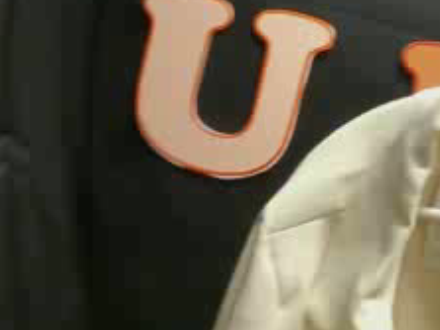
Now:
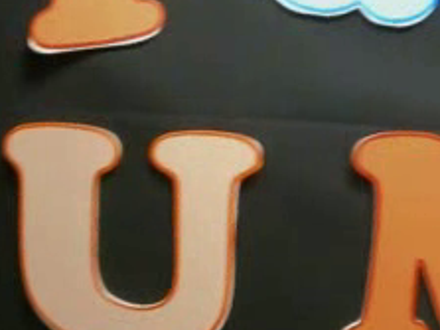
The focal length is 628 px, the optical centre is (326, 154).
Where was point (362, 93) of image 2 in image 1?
[421, 11]
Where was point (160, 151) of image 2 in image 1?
[262, 21]
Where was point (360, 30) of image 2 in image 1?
out of view
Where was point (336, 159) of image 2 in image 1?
[391, 54]
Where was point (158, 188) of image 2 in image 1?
[254, 48]
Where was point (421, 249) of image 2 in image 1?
hidden
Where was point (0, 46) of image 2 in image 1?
out of view
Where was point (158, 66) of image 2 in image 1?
out of view
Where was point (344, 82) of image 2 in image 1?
out of view
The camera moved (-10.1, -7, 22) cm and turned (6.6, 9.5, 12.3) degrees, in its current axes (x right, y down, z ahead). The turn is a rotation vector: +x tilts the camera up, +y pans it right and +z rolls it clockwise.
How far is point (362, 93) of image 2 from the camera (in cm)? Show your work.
Match in image 1: (421, 11)
Lens distortion: too large to triangulate
Depth by eye ≈ 72.4 cm
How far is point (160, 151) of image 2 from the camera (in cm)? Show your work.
Match in image 1: (262, 21)
Lens distortion: too large to triangulate
Depth by eye ≈ 67.9 cm
